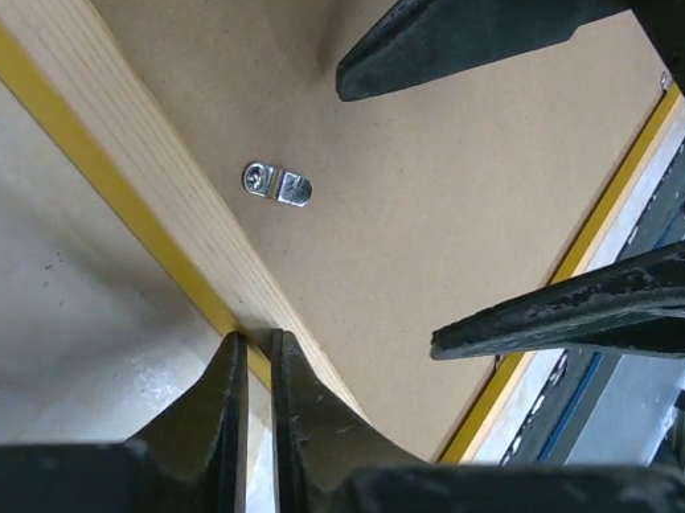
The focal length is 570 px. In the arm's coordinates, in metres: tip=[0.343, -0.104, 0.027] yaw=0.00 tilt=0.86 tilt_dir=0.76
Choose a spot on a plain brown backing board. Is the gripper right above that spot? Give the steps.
Plain brown backing board: at (458, 168)
Spot straight below the gripper: (259, 345)
Offset right in the image ≈ 0.104 m
Offset up in the image ≈ 0.035 m
Image right, in the arm's axes = (cos(yaw), sin(yaw)) = (cos(0.00), sin(0.00)) = (1.000, 0.000)
Image up, in the arm's axes = (-sin(yaw), cos(yaw)) = (0.000, 1.000)
Move = offset right * image right + offset up * image up = 0.104 * (1.000, 0.000) + 0.035 * (0.000, 1.000) = (0.104, 0.035) m
Goal = tip + move = (0.343, -0.104) + (0.104, 0.035) = (0.447, -0.069) m
Distance to move = sqrt(0.104^2 + 0.035^2) = 0.110 m
Lined up (within 0.02 m)? 0.110 >= 0.02, so no
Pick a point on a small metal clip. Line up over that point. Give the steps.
Small metal clip: at (290, 192)
Spot straight below the gripper: (259, 345)
Offset right in the image ≈ 0.017 m
Offset up in the image ≈ 0.037 m
Image right, in the arm's axes = (cos(yaw), sin(yaw)) = (cos(0.00), sin(0.00)) = (1.000, 0.000)
Image up, in the arm's axes = (-sin(yaw), cos(yaw)) = (0.000, 1.000)
Move = offset right * image right + offset up * image up = 0.017 * (1.000, 0.000) + 0.037 * (0.000, 1.000) = (0.017, 0.037) m
Goal = tip + move = (0.343, -0.104) + (0.017, 0.037) = (0.360, -0.067) m
Distance to move = sqrt(0.017^2 + 0.037^2) = 0.041 m
Lined up already (within 0.02 m)? 0.041 >= 0.02, so no
